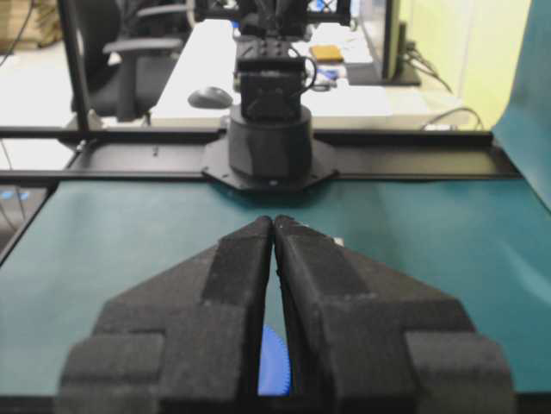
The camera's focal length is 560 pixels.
| the spot at pixel [506, 191] distance from lens | 30.1 inches |
| the gear @ [274, 373] distance from lens | 16.9 inches |
| the spot at pixel [185, 296] distance from lens | 3.8 inches |
| the spot at pixel [343, 329] distance from lens | 3.4 inches |
